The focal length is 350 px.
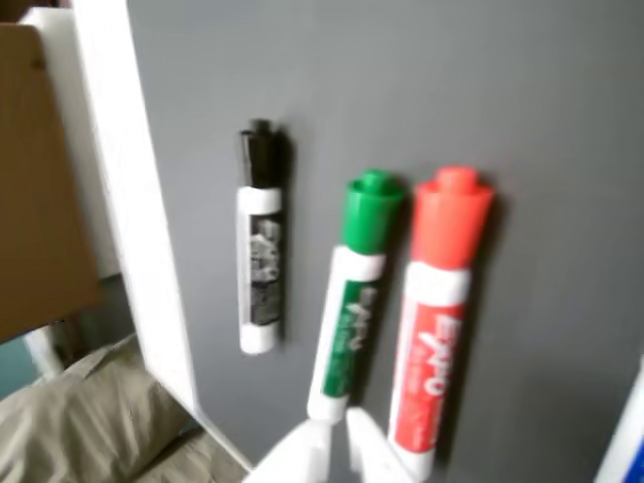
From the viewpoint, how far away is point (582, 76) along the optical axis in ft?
0.235

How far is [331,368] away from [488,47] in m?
0.117

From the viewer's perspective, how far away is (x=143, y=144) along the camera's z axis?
239mm

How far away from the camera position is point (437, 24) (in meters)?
0.088

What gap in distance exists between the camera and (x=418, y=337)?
0.104 m

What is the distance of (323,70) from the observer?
0.382 feet

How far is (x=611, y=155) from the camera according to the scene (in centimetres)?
7.3

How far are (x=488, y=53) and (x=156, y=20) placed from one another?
0.171 m

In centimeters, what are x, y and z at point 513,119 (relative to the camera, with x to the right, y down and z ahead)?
(4.6, -3.0, 8.3)

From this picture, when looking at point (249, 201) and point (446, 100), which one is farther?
point (249, 201)

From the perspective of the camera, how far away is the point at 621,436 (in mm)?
89

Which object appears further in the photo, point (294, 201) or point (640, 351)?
point (294, 201)

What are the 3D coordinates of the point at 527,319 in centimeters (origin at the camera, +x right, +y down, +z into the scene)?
(5.7, 2.0, 9.7)

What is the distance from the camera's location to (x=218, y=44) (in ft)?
0.491

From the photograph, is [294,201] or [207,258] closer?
[294,201]

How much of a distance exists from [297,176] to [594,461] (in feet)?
0.436

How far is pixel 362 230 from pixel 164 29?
0.504ft

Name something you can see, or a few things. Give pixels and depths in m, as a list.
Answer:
- red marker (441, 318): 0.099 m
- black marker (260, 235): 0.157 m
- green marker (355, 291): 0.121 m
